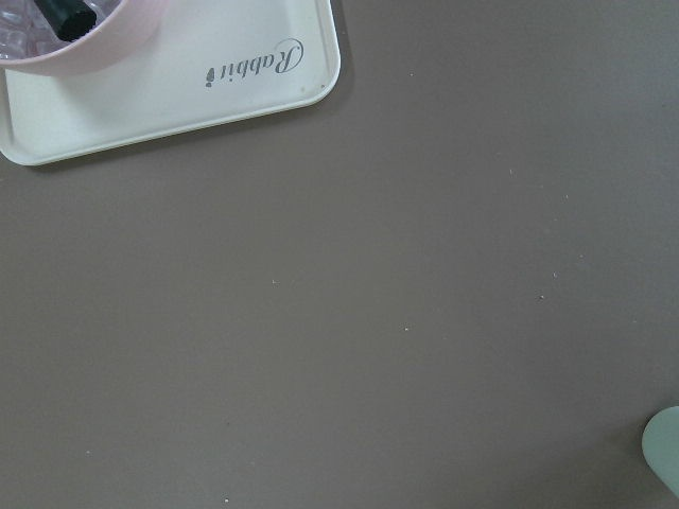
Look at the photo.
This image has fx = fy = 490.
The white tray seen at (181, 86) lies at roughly 419 millimetres from the camera.
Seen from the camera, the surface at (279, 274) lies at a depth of 405 millimetres.
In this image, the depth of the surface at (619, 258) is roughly 379 millimetres.
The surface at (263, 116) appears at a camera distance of 414 millimetres.
